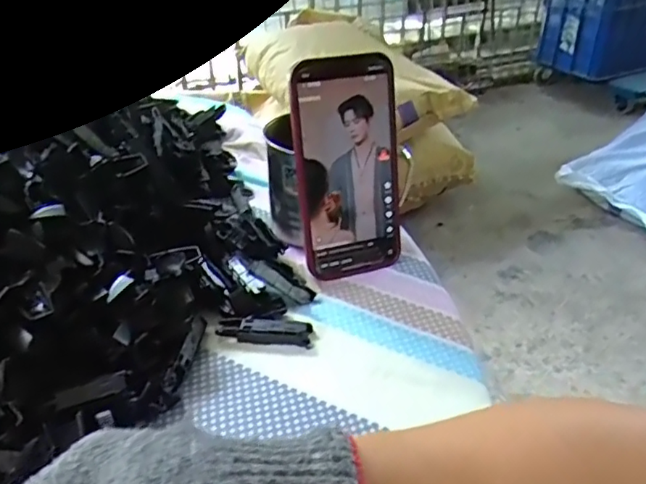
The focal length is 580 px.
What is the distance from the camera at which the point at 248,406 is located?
345mm

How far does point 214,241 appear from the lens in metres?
0.463

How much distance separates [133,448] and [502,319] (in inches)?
60.96

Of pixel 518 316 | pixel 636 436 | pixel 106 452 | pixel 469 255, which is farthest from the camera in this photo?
pixel 469 255

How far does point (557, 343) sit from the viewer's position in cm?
150.3

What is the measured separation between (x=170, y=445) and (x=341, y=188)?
0.257m

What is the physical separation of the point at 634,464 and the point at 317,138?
0.890ft

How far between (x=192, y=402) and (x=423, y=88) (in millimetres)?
1576

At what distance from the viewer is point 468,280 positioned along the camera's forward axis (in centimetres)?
178.4

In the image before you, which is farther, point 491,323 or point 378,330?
point 491,323

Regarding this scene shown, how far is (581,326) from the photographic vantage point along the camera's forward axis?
1.532 meters

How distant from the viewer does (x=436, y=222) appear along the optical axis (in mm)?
2067

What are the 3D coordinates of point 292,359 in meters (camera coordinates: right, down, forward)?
(-0.020, 0.077, 0.375)

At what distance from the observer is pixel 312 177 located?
1.366 ft

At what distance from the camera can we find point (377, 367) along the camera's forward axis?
368 mm

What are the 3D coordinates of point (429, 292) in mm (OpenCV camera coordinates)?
(79, 37, 429)

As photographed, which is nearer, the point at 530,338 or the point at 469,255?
the point at 530,338

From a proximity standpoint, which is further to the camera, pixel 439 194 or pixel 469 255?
pixel 439 194

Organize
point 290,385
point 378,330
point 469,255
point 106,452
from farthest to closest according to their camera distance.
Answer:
point 469,255, point 378,330, point 290,385, point 106,452

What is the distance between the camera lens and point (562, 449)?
0.250 metres

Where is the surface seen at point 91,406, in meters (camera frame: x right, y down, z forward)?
(-0.124, 0.088, 0.308)

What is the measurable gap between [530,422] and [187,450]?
149mm

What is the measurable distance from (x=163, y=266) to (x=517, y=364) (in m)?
1.270
